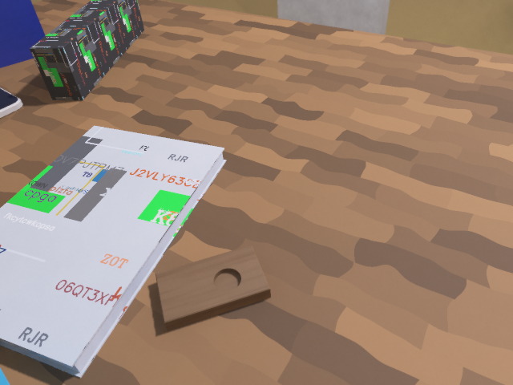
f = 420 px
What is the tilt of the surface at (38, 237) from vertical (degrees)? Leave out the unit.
90

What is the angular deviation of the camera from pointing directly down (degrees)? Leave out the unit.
48

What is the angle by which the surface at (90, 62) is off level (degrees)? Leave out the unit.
90

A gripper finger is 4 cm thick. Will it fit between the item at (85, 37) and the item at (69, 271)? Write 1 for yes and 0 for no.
1

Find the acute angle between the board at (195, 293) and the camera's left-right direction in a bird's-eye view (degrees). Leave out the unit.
18

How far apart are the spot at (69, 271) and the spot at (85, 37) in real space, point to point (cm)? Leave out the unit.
28

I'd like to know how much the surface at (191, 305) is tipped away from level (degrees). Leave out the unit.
0

